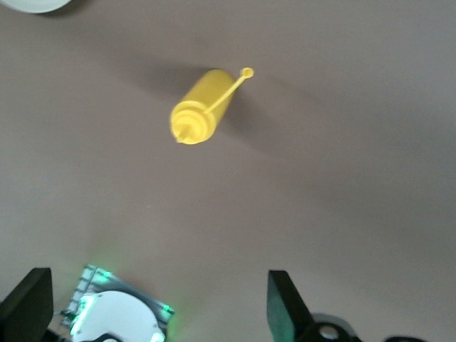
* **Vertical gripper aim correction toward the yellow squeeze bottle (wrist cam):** up
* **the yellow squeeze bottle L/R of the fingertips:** right
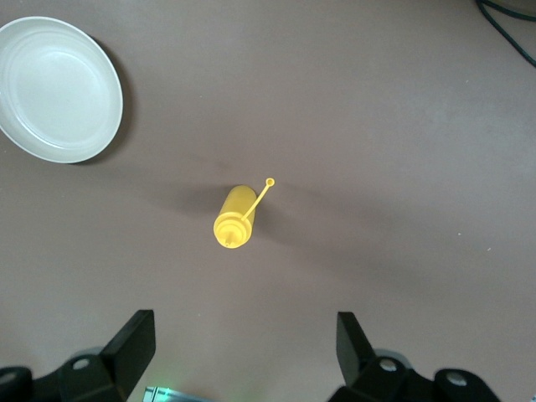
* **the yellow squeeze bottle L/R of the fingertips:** left
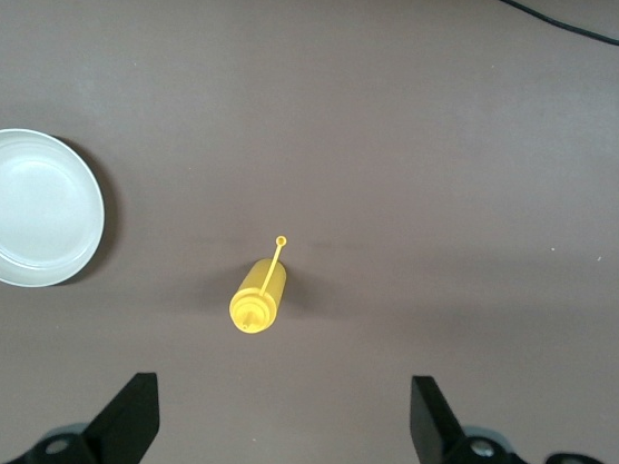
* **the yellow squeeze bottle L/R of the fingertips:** left
